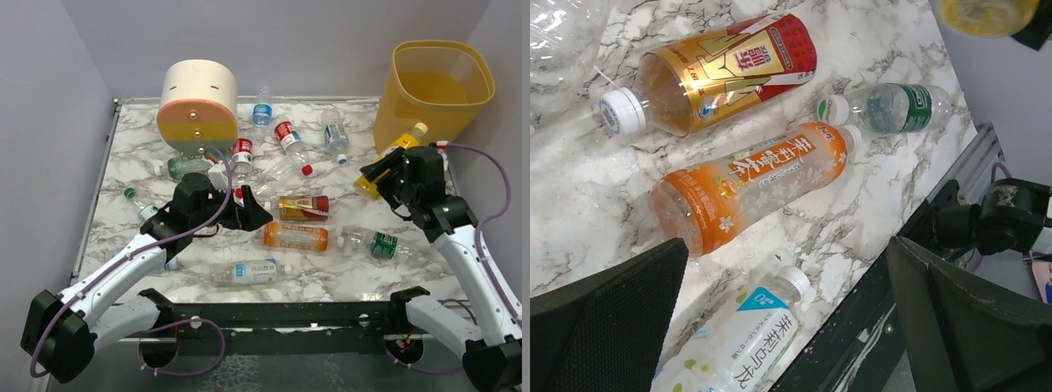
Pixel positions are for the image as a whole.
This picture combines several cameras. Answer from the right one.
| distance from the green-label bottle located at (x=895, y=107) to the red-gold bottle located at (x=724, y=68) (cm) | 22.7 |
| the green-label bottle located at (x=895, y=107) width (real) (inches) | 2.6 |
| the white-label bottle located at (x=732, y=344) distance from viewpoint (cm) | 24.8 |
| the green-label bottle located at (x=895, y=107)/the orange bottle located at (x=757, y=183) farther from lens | green-label bottle |
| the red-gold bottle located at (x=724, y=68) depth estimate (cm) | 25.7 |
